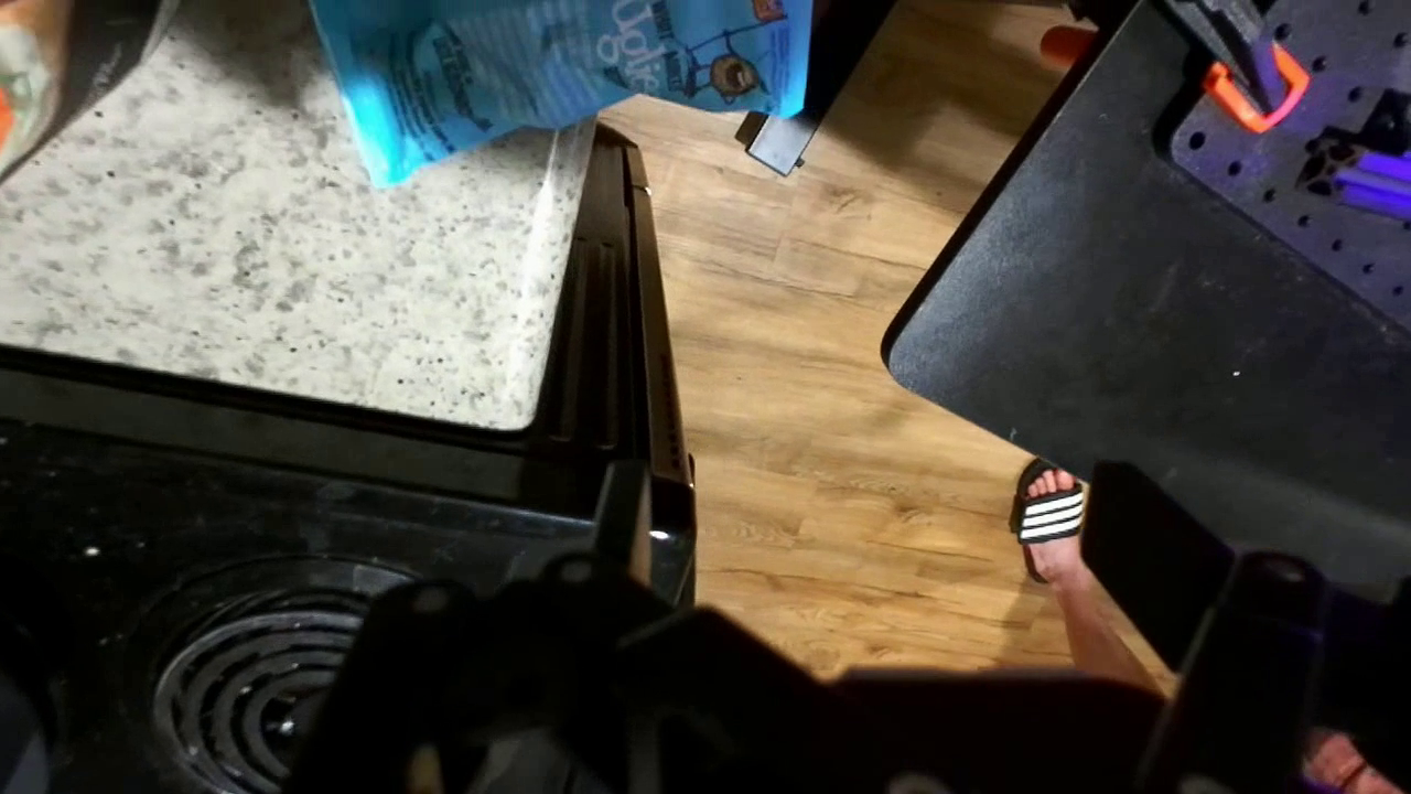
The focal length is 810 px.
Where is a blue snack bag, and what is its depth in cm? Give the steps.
Location: (463, 70)
Edges: (343, 93), (803, 93)
Span in the image = 803 - 343 = 460 px
True span ≈ 17.0 cm
Depth = focal length × true span / span in the image = 810 × 17.0 / 460 = 29.9 cm
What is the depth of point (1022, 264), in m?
0.392
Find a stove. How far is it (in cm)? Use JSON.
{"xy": [223, 511], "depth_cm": 34.3}
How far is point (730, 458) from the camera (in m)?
1.467
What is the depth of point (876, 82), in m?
1.178
